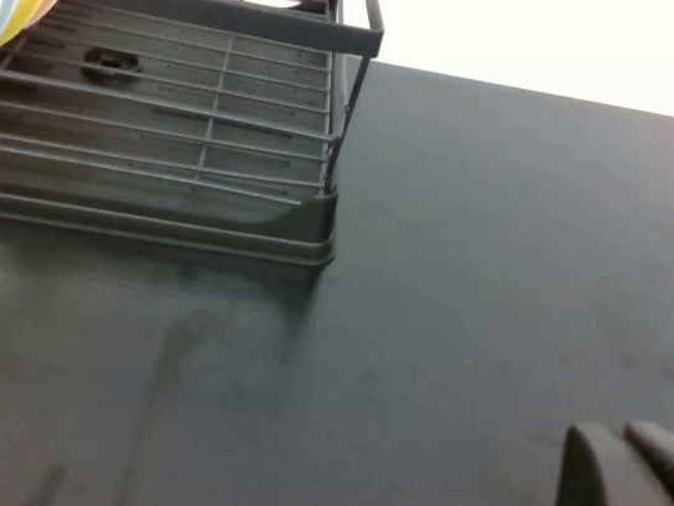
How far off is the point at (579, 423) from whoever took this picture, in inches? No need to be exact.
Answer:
Approximately 15 in.
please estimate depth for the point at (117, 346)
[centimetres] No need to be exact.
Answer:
That's 34 cm.
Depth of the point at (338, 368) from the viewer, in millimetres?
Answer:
Its depth is about 368 mm.
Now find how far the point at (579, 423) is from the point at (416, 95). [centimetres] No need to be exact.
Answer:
It comes to 31 cm.
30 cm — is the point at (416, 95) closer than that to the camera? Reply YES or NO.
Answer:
NO
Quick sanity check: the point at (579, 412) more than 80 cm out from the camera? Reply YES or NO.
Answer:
NO
